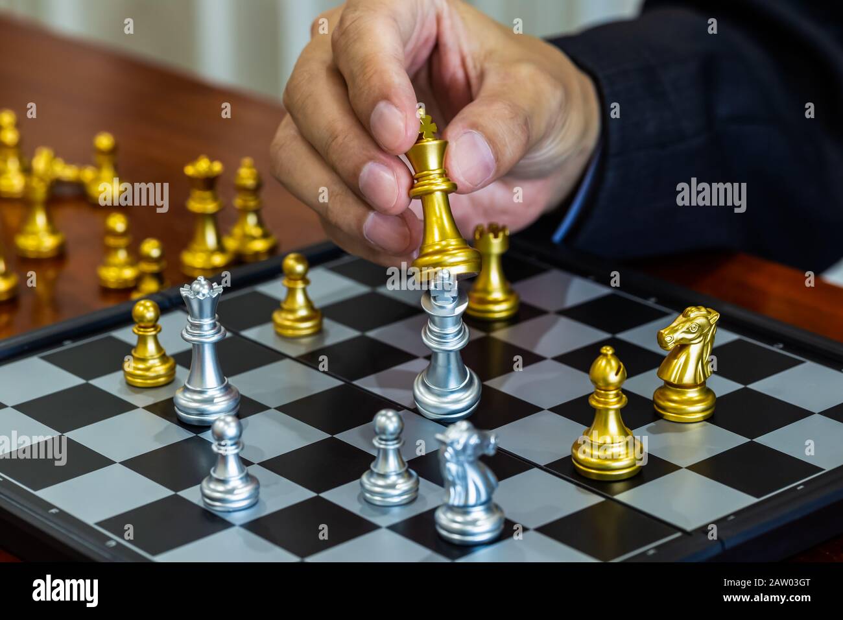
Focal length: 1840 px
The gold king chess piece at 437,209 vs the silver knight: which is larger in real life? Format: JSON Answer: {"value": "gold king chess piece"}
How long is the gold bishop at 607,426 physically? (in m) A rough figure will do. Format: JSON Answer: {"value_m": 0.05}
